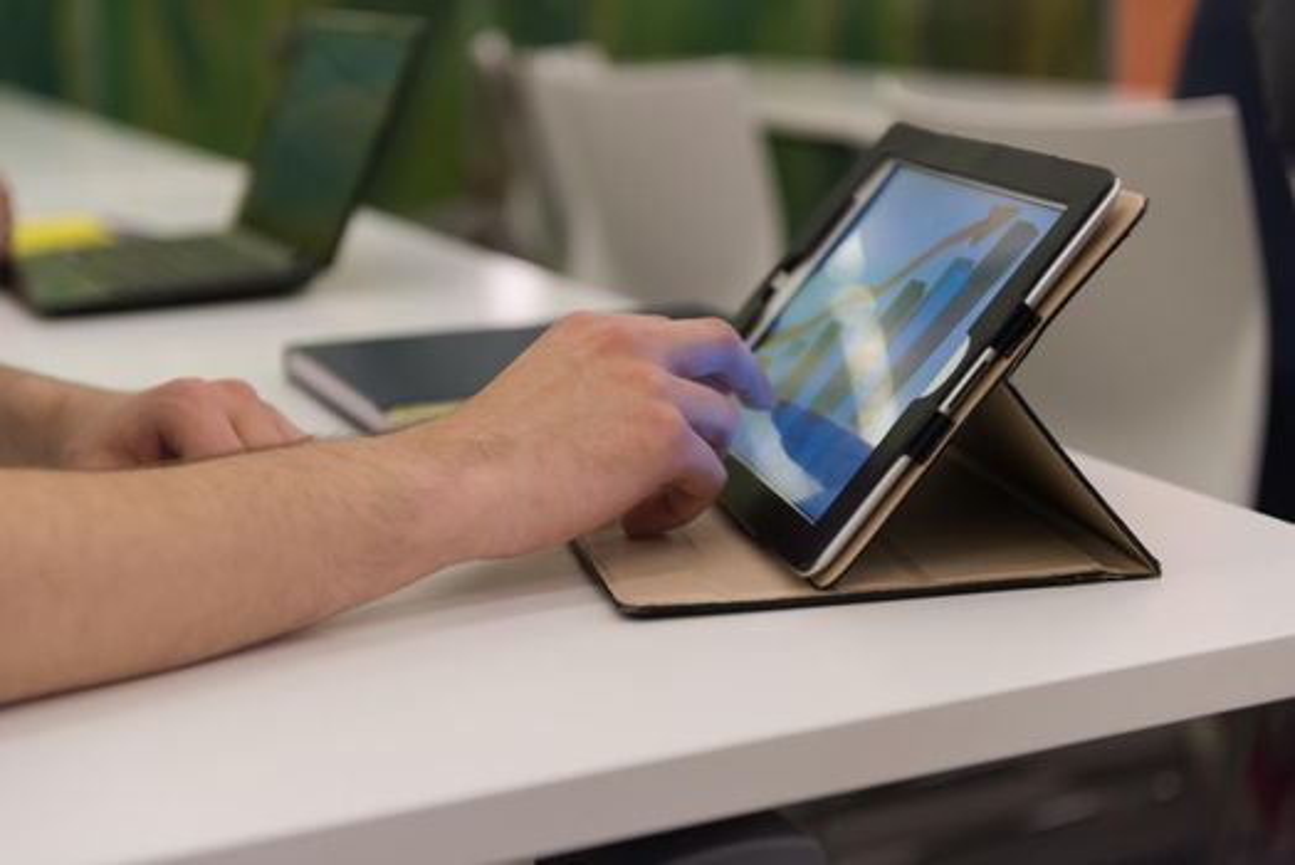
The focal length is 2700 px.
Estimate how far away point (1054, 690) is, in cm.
101.3
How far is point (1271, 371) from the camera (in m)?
1.744
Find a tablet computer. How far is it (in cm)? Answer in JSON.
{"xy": [898, 324], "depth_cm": 113.5}
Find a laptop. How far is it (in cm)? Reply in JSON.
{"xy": [278, 189], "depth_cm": 178.7}
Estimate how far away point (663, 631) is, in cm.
106.3
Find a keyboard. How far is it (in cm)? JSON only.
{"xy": [151, 270], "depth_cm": 166.2}
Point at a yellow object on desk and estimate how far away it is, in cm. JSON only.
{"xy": [60, 233], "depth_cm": 182.3}
